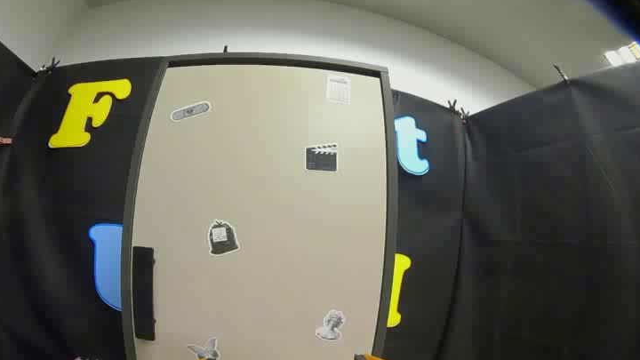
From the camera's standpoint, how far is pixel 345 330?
0.334 meters

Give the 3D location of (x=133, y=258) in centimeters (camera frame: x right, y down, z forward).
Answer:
(-23.9, 10.5, 30.6)

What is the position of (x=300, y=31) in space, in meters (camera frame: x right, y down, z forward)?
(-0.062, -0.814, 1.208)

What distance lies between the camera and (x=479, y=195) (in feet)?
3.525

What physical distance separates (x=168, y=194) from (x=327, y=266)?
234 mm

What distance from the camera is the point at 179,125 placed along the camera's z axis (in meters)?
0.375

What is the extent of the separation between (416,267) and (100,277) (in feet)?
3.556

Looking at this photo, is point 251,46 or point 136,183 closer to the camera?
point 136,183

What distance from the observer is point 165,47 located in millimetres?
1008

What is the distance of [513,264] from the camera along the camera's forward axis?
83.7cm

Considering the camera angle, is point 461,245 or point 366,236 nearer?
point 366,236

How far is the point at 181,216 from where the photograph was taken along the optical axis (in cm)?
33.7

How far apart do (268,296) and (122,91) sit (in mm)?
1018

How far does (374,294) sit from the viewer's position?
35.7 cm

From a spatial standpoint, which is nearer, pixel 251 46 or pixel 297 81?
pixel 297 81

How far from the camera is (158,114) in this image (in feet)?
1.232

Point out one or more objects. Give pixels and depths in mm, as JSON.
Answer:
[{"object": "tall beige shoe cabinet", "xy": [262, 261], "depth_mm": 340}, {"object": "black handle", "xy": [144, 292], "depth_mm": 294}]

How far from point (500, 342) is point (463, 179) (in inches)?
29.88
